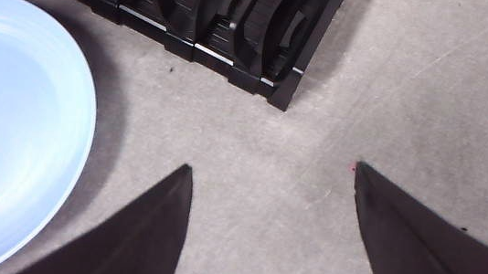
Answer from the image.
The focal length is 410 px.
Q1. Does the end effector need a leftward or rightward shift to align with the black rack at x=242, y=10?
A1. Left.

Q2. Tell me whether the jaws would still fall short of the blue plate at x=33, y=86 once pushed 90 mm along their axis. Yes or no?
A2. Yes.

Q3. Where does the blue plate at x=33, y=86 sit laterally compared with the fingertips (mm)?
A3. Left: 172 mm.

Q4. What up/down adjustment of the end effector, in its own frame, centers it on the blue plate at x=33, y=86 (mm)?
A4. Down: 41 mm.

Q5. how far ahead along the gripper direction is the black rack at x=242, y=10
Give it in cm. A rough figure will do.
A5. About 15 cm.

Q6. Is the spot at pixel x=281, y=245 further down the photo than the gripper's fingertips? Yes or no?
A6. Yes.

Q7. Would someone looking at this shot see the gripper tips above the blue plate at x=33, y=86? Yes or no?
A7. No.

